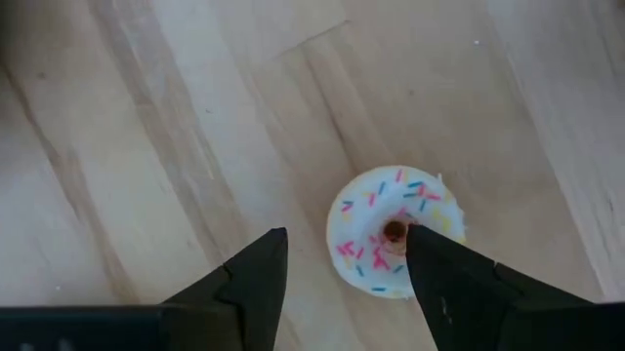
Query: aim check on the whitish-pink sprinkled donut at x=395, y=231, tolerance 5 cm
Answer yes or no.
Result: yes
